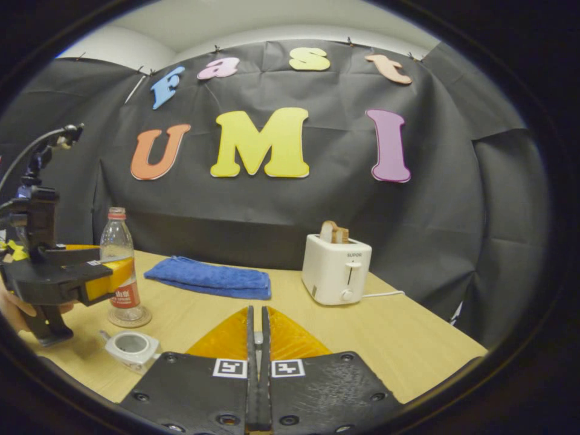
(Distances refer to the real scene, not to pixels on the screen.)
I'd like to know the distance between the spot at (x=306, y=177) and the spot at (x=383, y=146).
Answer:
12.0 in
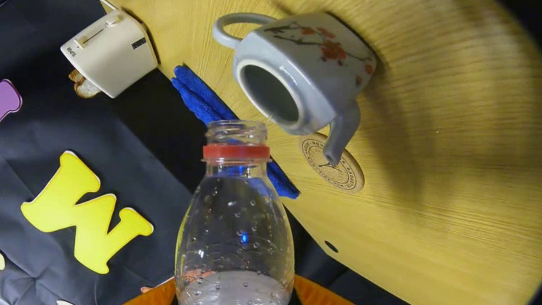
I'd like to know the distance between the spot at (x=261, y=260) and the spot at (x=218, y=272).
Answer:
0.7 in
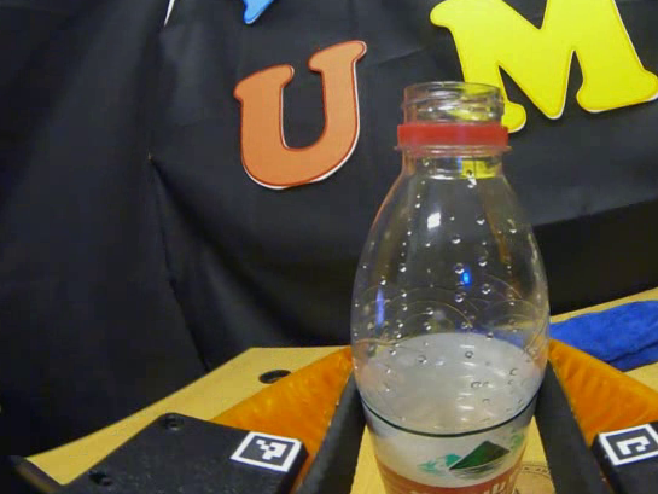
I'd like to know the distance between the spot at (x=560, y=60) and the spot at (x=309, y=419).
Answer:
23.7 in
